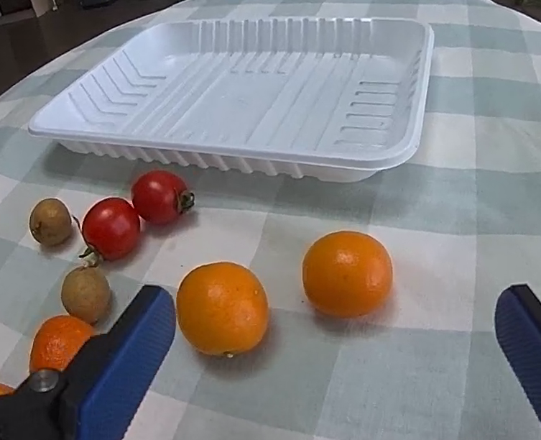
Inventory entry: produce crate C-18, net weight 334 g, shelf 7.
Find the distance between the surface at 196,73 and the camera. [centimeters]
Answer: Maybe 36.8 cm.
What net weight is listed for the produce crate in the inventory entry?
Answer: 334 g
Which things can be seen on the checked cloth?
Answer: White tray, orange fruits, tomatoes, small brown round items
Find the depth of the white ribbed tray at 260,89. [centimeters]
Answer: The depth is 32.3 cm.
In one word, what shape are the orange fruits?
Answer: Round
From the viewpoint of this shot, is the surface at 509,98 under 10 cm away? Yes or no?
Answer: no
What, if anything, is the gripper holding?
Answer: The gripper is not holding anything.
